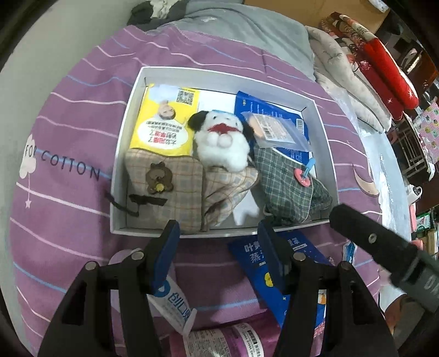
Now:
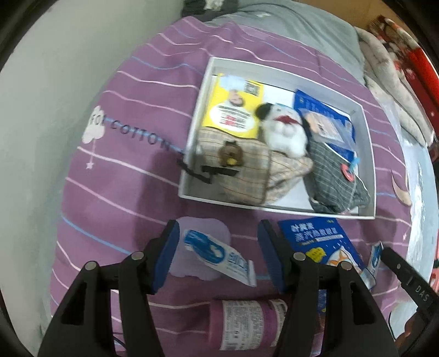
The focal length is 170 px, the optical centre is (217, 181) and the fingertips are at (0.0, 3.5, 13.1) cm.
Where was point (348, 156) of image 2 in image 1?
[302, 158]
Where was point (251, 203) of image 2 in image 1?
[190, 232]
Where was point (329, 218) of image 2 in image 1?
[287, 228]
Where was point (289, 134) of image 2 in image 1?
[225, 145]
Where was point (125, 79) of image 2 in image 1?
[57, 101]
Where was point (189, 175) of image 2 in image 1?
[117, 208]
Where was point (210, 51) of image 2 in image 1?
[143, 60]
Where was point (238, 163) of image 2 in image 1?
[167, 188]
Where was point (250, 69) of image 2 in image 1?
[185, 75]
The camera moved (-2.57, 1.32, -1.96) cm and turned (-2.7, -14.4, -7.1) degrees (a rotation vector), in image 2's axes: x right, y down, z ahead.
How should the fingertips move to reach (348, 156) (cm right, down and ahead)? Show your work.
Match in image 1: (302, 158)
Lens distortion: too large to triangulate
Depth by eye ~ 17.7 cm
Right of the camera ~ 17.8 cm
Down from the camera ~ -3.4 cm
From the fingertips = (right, down, depth) - fingertips = (17.8, -3.4, 17.7) - (0.0, 3.5, 13.1) = (17.8, -6.9, 4.6) cm
Between the fingers? no
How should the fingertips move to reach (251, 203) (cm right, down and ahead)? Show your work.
Match in image 1: (190, 232)
Lens distortion: too large to triangulate
Depth by eye ~ 15.5 cm
Right of the camera = (x - centre x) * depth / focal length = (251 - 217) * 15.5 / 170 = 3.1 cm
Down from the camera = (y - centre y) * depth / focal length = (203 - 181) * 15.5 / 170 = 2.0 cm
From the fingertips = (right, down, depth) - fingertips = (3.1, 2.0, 15.5) - (0.0, 3.5, 13.1) = (3.1, -1.5, 2.4) cm
Between the fingers? no
